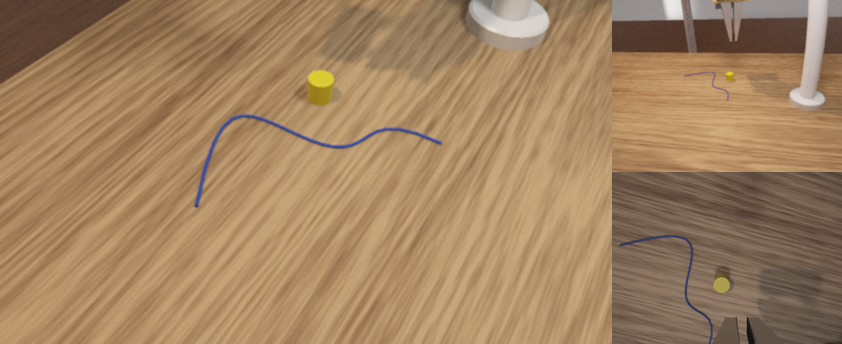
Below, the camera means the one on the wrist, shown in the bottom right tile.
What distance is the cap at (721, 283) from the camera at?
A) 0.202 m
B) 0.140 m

A) 0.202 m

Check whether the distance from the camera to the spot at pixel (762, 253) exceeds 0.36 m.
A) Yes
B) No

B) No

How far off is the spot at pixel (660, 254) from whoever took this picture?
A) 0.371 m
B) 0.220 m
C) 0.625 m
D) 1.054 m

B) 0.220 m

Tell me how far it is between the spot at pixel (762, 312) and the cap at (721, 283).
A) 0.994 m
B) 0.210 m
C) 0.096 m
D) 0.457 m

C) 0.096 m

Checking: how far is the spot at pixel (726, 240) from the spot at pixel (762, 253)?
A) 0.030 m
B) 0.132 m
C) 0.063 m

C) 0.063 m

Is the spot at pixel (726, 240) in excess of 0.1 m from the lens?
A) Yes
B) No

A) Yes

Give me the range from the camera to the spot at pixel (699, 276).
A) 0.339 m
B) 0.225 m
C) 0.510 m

B) 0.225 m

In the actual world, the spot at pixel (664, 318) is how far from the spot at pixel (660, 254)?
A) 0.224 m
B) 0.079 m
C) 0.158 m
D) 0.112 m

D) 0.112 m

